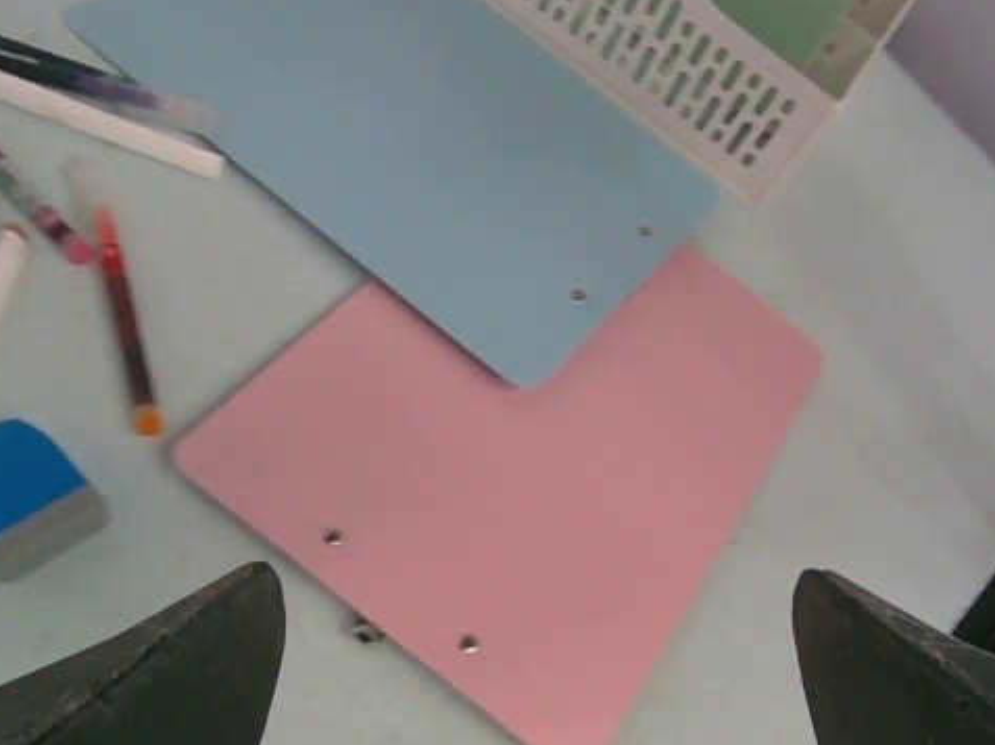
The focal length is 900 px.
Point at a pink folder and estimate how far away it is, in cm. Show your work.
Position in the image: (507, 514)
Opposite edges: (356, 294), (708, 572)
Apparent span = √((708 - 356)² + (572 - 294)²) = 449 px
Actual span ≈ 21.9 cm
Depth = focal length · actual span / apparent span = 900 · 21.9 / 449 = 43.9 cm
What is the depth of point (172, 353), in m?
0.39
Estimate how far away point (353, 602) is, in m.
0.37
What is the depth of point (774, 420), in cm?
50.1
